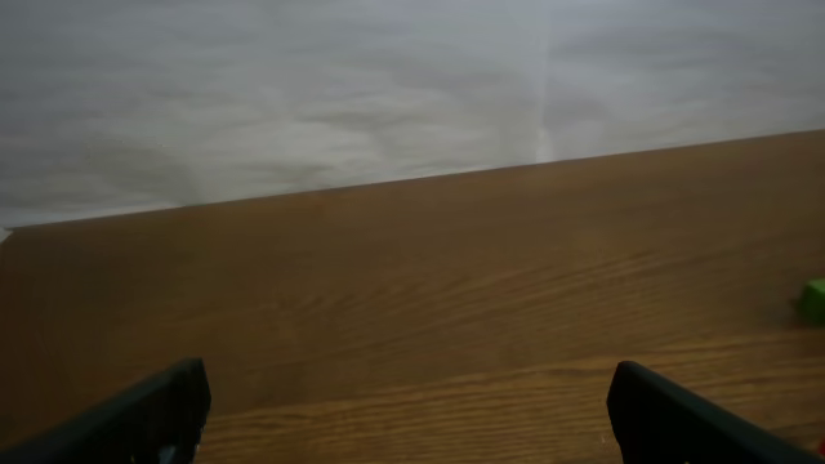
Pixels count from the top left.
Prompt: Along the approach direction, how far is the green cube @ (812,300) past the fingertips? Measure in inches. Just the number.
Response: 8.3

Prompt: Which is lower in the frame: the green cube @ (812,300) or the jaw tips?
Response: the jaw tips

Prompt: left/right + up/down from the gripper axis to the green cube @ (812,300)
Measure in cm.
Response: right 32.0 / down 12.1

